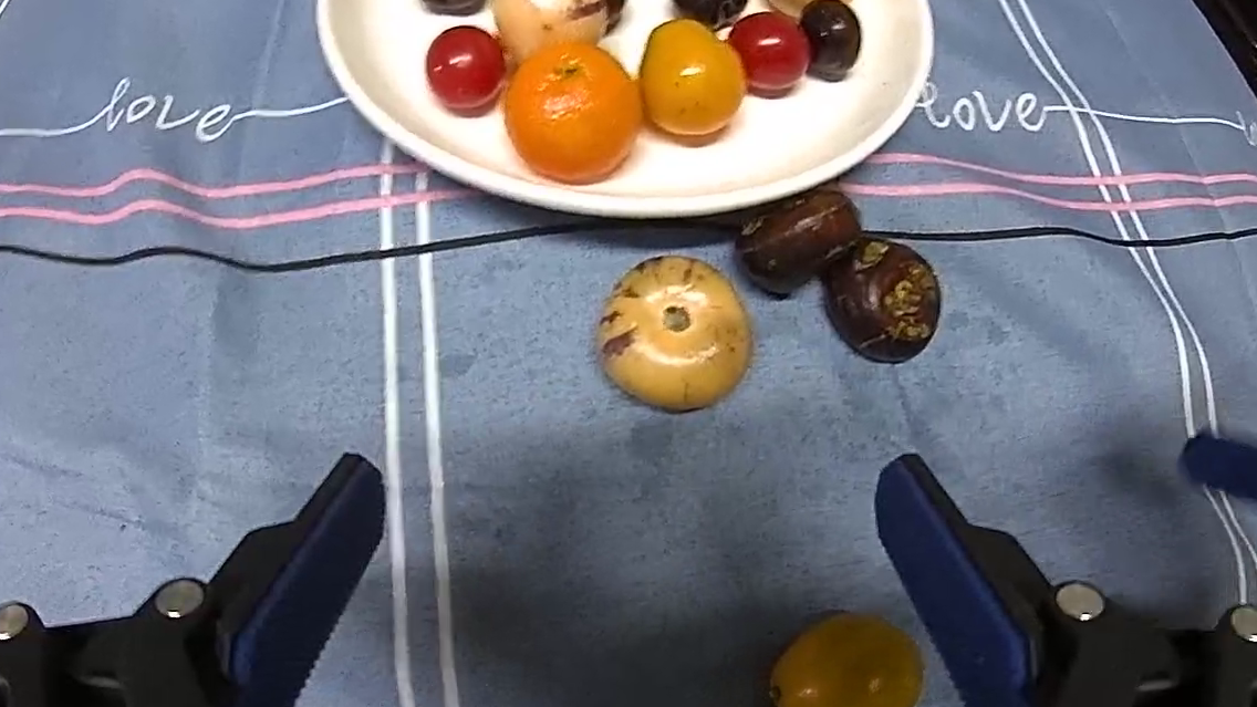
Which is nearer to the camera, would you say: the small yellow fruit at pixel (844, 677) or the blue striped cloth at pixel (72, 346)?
The closer one is the small yellow fruit.
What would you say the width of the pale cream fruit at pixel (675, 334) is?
I'd put it at 1.8 inches.
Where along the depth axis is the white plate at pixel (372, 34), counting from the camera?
Its depth is about 9.8 inches.
